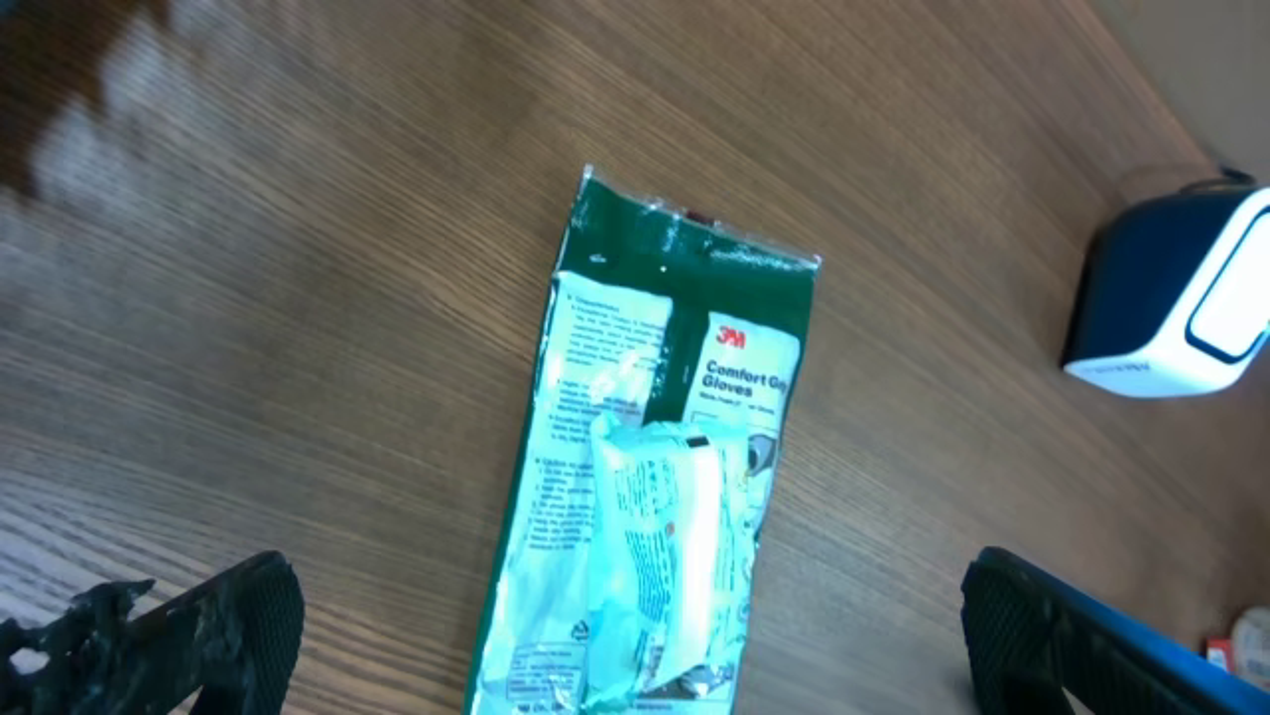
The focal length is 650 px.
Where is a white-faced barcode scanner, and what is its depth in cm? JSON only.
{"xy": [1165, 336], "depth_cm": 35.9}
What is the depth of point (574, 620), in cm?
27.7
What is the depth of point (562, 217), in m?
0.281
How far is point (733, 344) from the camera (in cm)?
29.9
